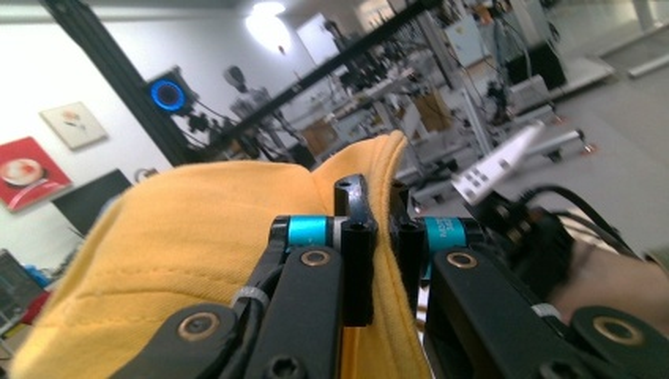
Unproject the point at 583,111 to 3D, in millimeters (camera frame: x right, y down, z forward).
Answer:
(1550, -488, 2121)

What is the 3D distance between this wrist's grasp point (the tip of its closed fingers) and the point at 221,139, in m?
1.234

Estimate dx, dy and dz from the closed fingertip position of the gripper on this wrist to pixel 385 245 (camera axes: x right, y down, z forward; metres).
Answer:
(0.003, 0.007, -0.028)

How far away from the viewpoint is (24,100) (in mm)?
2999

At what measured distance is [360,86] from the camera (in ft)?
7.540

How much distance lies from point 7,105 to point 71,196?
0.960 metres

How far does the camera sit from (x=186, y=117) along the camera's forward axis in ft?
3.964

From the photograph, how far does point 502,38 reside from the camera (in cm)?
264.4

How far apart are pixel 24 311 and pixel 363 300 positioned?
191.1cm

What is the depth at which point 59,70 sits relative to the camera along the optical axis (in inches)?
131.04

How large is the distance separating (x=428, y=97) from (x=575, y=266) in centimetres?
332.7

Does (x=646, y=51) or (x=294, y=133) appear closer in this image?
(x=646, y=51)

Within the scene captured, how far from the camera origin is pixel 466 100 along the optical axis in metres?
1.942

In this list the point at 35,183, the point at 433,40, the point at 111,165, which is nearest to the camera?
the point at 433,40

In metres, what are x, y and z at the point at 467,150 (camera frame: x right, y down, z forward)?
(0.995, -0.290, 2.560)

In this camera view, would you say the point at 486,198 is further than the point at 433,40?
No

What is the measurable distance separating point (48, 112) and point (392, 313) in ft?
13.410

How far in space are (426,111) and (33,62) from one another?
3.745 m

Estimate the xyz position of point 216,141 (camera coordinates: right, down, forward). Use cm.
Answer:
(-43.4, -17.8, 126.1)

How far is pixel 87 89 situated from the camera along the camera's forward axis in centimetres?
348.0

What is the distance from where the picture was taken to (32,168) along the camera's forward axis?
9.356ft

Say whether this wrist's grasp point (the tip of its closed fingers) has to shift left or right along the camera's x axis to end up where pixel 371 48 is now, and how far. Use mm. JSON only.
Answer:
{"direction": "right", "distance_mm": 94}

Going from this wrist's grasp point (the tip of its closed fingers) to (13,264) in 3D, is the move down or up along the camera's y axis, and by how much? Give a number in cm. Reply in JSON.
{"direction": "down", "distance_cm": 32.2}

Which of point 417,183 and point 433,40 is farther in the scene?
point 417,183

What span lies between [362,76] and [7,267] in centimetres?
209.7

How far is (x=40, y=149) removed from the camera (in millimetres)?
2951

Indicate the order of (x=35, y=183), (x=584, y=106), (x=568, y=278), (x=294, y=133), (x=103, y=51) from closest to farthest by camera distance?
1. (x=568, y=278)
2. (x=103, y=51)
3. (x=584, y=106)
4. (x=35, y=183)
5. (x=294, y=133)
